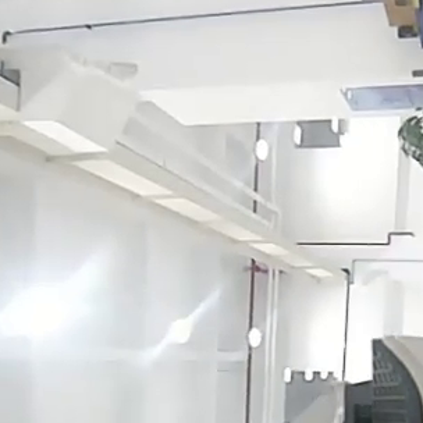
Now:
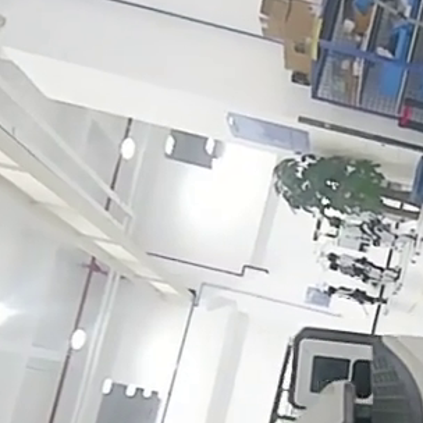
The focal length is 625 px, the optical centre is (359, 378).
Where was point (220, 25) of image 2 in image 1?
[320, 4]
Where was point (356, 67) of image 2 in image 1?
out of view
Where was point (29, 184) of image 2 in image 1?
[185, 207]
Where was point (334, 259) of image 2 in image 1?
out of view
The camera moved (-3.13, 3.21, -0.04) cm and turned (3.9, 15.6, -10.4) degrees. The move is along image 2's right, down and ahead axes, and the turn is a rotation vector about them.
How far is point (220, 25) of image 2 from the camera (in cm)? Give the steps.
In image 1: (320, 4)
Lens distortion: too large to triangulate
Estimated depth ≈ 541.0 cm
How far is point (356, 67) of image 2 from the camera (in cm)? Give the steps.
In image 1: out of view, so can't triangulate
Estimated depth ≈ 503.1 cm
